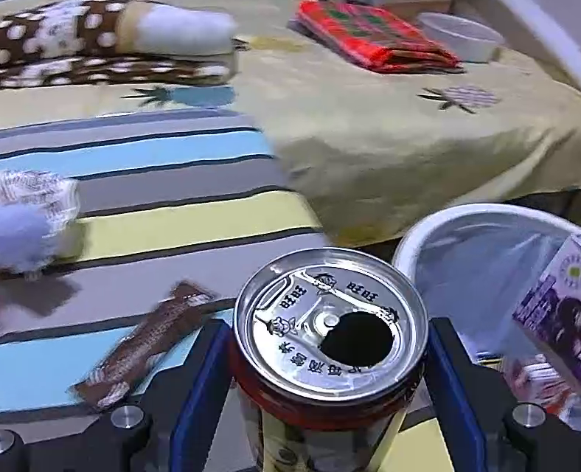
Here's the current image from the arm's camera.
Prompt: For this image, is the camera closer to the milk can at x=330, y=375 or not, when compared with the striped cloth at x=4, y=221? Answer yes or no.
Response: yes

Prompt: At what distance from the camera does the bin at x=453, y=221 appear (mm)?
Response: approx. 347 mm

Prompt: I'd like the distance from the camera to the spot at x=158, y=226. I need it in mm.
Response: approx. 306 mm

Prompt: How far into the scene is the spot at x=363, y=4, counting from the camera (mm)?
Response: approx. 1156 mm

